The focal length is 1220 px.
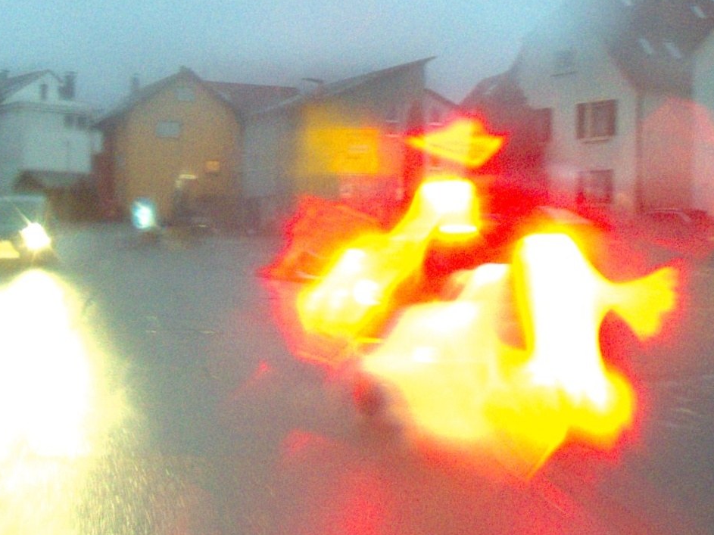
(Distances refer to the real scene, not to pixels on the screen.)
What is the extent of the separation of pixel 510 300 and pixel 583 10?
43630mm

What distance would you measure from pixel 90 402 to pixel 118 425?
37.6 inches

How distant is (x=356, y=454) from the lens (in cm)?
793

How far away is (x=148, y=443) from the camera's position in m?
7.75

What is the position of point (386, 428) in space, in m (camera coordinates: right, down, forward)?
(0.20, 1.04, 8.36)

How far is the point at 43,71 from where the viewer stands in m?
78.1

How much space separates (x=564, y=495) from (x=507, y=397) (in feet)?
4.94

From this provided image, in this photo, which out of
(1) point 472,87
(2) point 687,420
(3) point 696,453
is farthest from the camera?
(1) point 472,87

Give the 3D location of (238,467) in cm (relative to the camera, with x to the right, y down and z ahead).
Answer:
(-70, 111, 720)

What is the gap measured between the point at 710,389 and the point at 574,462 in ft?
9.38

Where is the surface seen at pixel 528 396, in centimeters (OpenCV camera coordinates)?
(115, 83, 828)

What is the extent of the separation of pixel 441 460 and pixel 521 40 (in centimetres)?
4569

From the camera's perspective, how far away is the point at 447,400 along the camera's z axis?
8.37m

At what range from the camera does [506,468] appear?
7611 mm

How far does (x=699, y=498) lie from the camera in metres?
6.54

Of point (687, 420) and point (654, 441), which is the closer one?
point (654, 441)

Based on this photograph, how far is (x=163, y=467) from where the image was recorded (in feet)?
23.8

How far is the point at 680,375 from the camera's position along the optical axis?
445 inches

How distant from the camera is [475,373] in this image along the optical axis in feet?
27.2

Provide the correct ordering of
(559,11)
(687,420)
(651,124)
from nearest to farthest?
(687,420) < (651,124) < (559,11)

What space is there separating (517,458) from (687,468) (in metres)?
1.21

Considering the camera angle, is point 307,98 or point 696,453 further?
point 307,98

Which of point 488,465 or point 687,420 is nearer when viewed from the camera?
point 488,465
